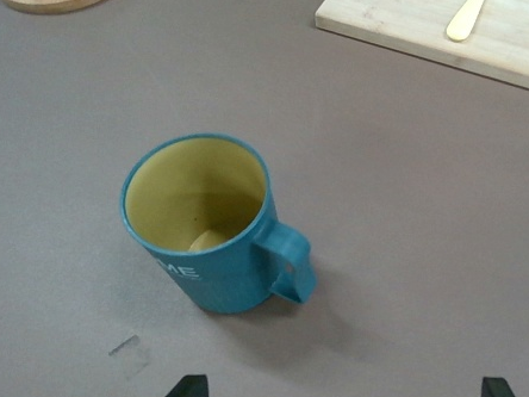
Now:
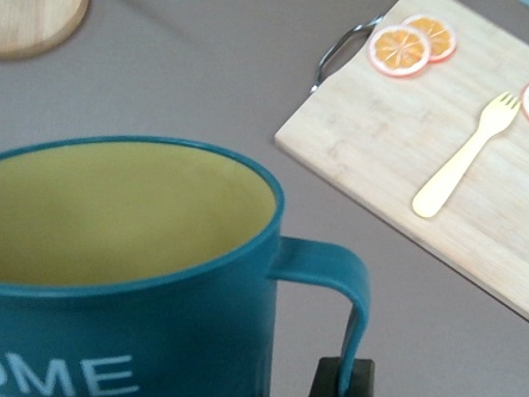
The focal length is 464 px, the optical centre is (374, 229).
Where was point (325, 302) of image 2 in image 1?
[396, 118]
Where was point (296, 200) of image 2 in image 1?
[345, 58]
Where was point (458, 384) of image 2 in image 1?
out of view
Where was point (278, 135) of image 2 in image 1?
[318, 13]
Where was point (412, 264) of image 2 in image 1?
[460, 82]
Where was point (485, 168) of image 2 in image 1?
[496, 5]
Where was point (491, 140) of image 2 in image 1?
out of view
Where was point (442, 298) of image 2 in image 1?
[495, 100]
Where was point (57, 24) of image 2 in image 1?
out of view
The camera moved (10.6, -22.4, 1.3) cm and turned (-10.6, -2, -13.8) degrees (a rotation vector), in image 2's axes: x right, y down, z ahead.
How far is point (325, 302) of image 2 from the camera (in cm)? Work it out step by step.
In image 1: (396, 118)
Lens distortion: small
With the camera's turn undone = (396, 118) rotated by (10.6, 2, 13.8) degrees = (452, 34)
Parallax in y = 34 - 302 = -268 px
Pixels from centre = 34 - 229 = -195 px
Depth = (focal length * move down - pixels from centre * move ahead) / parallax = (464 * (-22.4) - (-195) * 1.3) / (-268) = (-10393.6 - (-253.5)) / (-268) = -10140.1 / (-268) = 37.8 cm
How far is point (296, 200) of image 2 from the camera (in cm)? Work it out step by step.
In image 1: (345, 58)
Lens distortion: small
With the camera's turn undone = (345, 58) rotated by (10.6, 2, 13.8) degrees = (416, -47)
Parallax in y = -47 - 200 = -247 px
Pixels from centre = -47 - 229 = -276 px
Depth = (focal length * move down - pixels from centre * move ahead) / parallax = (464 * (-22.4) - (-276) * 1.3) / (-247) = (-10393.6 - (-358.8)) / (-247) = -10034.8 / (-247) = 40.6 cm
